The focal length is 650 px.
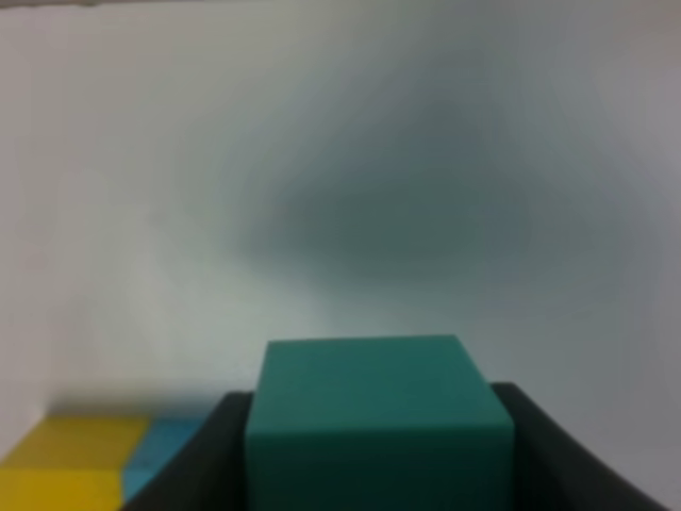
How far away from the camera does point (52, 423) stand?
235 mm

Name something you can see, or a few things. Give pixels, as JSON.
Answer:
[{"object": "yellow cube", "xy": [69, 463]}, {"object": "teal-green cube", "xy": [375, 416]}]

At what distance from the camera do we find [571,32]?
21.7cm

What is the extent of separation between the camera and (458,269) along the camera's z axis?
0.750 feet

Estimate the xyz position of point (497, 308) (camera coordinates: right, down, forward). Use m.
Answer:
(0.055, 0.018, 0.231)

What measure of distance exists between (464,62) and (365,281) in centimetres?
8.1

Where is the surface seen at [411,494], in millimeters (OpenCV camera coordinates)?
(12, 41, 112)

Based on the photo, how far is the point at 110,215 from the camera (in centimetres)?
22.7

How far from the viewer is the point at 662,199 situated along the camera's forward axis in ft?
0.740

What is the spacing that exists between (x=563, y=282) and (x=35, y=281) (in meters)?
0.186

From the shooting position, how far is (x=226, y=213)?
225mm

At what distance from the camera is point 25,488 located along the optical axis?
20.5 centimetres

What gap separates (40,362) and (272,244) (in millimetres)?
94

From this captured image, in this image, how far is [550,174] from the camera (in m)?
0.224

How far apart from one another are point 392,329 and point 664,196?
0.104 m
